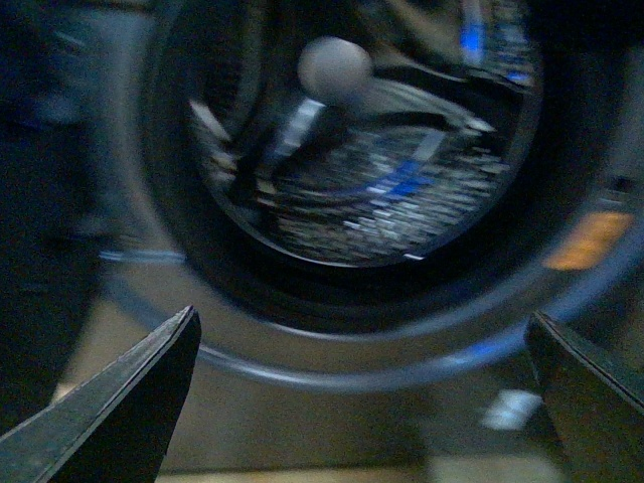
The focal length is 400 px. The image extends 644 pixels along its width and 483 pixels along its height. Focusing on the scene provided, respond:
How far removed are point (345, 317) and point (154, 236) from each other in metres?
0.208

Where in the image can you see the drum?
(372,151)

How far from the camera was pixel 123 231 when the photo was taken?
33.3 centimetres

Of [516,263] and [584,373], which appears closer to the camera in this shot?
[584,373]

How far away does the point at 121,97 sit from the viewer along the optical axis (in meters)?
0.272

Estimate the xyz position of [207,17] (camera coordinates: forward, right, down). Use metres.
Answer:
(0.257, -0.073, -0.148)

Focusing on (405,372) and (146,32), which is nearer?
(146,32)

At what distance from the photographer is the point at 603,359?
0.079 meters

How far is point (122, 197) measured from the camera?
1.032 ft

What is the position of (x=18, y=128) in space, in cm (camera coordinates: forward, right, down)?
(22.9, -17.5, -6.9)

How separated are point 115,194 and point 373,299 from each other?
27.4 centimetres

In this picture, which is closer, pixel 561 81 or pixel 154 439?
pixel 154 439

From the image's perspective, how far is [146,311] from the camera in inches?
14.88

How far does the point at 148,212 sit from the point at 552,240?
36.6 centimetres

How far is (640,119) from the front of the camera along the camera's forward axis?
31.6 cm

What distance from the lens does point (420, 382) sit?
47.1cm

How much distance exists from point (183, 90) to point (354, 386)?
0.355m

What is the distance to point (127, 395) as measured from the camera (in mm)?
69
